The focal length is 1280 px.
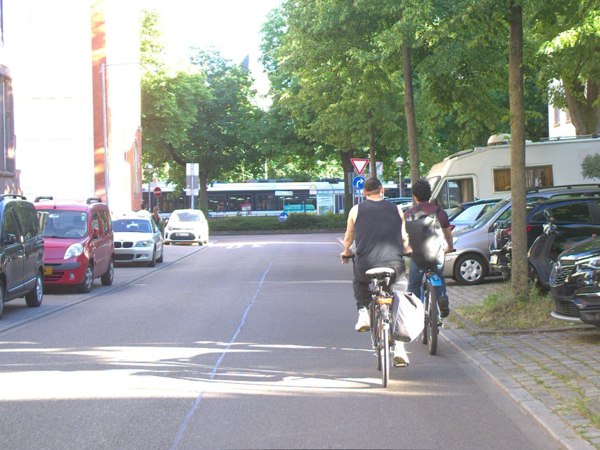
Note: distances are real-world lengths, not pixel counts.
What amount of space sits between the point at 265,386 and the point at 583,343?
4.03m

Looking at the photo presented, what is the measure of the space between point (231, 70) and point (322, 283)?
50.6 meters

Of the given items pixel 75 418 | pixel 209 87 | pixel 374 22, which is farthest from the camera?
pixel 209 87

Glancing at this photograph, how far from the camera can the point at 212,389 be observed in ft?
34.6

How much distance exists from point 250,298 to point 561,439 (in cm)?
1377

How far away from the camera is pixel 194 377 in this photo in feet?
37.0

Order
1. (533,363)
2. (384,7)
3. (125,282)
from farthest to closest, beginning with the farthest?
(125,282) > (384,7) > (533,363)

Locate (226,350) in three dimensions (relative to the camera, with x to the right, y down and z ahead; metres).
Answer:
(-0.77, 1.31, 13.47)

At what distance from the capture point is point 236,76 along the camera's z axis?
244ft

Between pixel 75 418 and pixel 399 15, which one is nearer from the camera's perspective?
pixel 75 418

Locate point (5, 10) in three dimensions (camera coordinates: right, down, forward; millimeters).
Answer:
(-7671, -5536, 33544)

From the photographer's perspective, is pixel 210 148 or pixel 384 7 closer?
pixel 384 7

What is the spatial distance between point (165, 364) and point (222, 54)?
6549 cm

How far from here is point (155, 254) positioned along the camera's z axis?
3566cm

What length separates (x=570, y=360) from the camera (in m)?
11.9

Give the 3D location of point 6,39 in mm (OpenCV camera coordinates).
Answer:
(-7621, -4774, 33479)

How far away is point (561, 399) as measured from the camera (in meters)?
9.77

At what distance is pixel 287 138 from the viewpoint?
237 ft

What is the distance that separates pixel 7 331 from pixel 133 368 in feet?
17.0

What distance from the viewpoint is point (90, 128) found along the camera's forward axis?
53.0 meters

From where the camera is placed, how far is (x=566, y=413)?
912 centimetres

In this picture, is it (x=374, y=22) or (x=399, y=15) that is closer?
(x=399, y=15)

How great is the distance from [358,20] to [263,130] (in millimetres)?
45062
